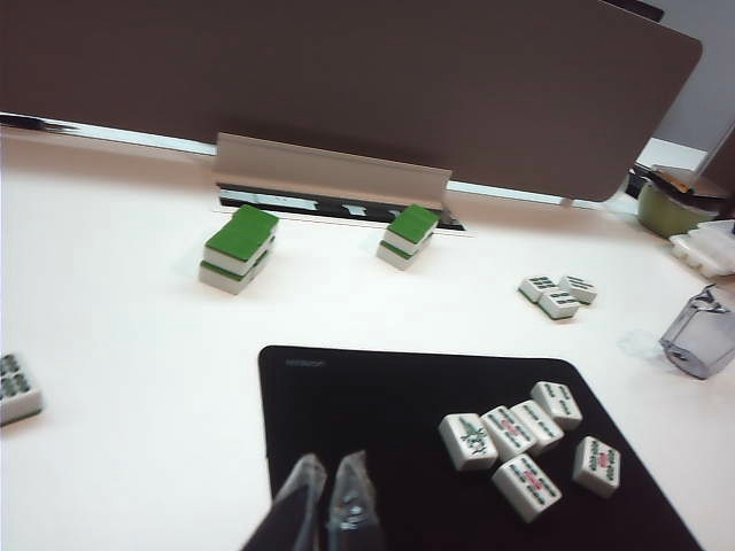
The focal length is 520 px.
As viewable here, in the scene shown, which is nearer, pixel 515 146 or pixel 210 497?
pixel 210 497

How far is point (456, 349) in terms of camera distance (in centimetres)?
56.9

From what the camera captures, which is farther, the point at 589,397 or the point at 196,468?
the point at 589,397

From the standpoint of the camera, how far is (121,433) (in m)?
0.372

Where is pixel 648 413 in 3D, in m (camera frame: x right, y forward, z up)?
(0.300, 0.581, -0.152)

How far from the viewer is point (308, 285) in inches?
22.90

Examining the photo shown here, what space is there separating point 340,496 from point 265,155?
50.0 centimetres

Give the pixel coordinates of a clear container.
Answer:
(698, 334)

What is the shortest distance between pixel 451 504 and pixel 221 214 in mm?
429

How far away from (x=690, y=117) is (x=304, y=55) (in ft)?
8.405

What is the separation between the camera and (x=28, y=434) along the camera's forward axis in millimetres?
350

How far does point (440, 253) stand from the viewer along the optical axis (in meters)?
0.738

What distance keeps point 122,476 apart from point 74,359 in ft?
0.375

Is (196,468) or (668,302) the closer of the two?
(196,468)

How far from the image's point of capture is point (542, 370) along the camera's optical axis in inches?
22.99

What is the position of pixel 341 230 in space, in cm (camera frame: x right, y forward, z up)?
(-4.8, 70.5, 6.3)

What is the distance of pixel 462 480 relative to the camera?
16.89 inches

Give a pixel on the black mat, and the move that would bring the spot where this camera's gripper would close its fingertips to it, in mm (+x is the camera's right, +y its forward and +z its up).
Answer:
(379, 413), offset (11, 363, -83)

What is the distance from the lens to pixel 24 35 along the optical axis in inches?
22.95
